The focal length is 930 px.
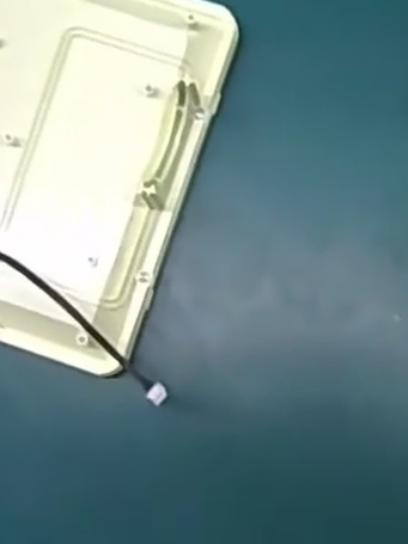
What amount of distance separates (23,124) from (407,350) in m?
0.16

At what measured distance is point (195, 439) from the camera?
1.086 feet

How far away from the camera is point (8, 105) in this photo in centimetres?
33.3

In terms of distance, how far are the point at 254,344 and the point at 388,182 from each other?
0.07m

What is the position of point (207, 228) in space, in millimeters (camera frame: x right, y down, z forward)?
(1, -15, 339)

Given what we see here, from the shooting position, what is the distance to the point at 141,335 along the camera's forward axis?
33.4 centimetres

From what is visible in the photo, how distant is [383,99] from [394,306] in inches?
2.87

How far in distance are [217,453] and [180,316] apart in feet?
0.17

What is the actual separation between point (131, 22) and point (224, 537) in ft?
0.60

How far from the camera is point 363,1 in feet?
1.14

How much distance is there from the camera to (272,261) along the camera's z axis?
0.34 metres

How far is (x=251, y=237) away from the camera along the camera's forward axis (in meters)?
0.34

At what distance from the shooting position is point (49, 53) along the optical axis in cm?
33.2

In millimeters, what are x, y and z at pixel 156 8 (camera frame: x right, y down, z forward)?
(-17, -89, 333)

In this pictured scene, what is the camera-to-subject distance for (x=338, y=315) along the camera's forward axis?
1.090 feet

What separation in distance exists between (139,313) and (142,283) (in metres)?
0.01

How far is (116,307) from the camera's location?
1.075 feet

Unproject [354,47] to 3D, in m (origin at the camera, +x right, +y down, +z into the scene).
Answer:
(0.053, -0.078, 0.342)
